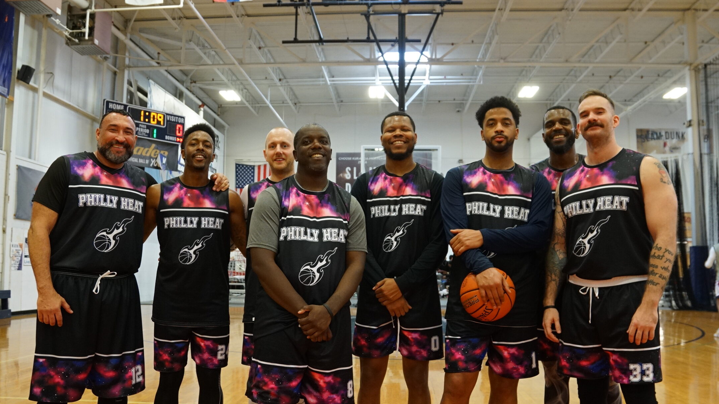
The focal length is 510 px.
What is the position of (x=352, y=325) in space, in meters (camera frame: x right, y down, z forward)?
(-0.09, 1.69, 6.90)

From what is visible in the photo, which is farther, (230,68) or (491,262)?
(230,68)

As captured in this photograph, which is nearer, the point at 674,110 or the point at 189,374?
the point at 189,374

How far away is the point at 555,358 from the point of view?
2.64 m

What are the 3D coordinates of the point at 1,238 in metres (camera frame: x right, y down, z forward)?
(-6.40, 0.65, 9.15)

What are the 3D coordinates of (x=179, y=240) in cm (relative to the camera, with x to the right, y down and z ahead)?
(-92, 20, 260)

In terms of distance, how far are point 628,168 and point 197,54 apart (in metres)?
14.6

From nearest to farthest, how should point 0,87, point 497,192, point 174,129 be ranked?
point 497,192 → point 0,87 → point 174,129

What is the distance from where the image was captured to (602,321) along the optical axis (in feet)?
6.84

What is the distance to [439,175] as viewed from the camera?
278 cm

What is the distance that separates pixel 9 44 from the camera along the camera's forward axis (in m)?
9.02

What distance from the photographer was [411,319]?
97.7 inches

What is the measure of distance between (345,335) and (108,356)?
3.78 feet

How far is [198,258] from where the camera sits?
2.59 m

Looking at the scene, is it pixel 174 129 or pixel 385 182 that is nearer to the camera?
pixel 385 182

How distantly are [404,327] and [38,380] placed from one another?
5.44ft

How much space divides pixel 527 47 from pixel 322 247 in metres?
13.7

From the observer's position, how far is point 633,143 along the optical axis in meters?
17.3

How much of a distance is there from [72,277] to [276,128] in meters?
1.35

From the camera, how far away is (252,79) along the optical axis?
16101 mm

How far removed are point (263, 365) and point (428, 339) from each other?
0.86 metres

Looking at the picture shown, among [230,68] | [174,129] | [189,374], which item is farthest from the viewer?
[230,68]

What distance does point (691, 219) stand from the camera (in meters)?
12.1
